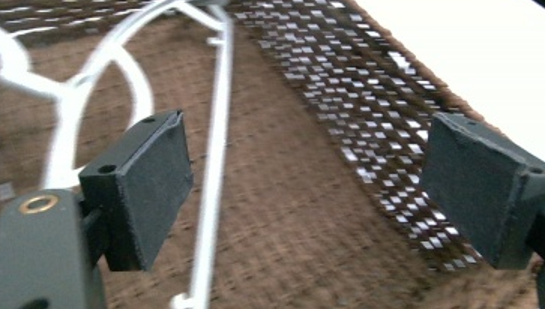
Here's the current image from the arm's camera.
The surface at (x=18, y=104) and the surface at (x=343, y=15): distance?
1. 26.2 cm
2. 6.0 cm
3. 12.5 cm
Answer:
1
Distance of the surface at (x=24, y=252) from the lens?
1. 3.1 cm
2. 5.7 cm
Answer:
2
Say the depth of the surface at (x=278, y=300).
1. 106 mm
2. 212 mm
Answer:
2
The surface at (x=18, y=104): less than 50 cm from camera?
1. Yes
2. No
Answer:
1
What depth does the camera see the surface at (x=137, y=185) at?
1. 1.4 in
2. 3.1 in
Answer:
2
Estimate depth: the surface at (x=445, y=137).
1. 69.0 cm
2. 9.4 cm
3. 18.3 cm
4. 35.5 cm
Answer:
2
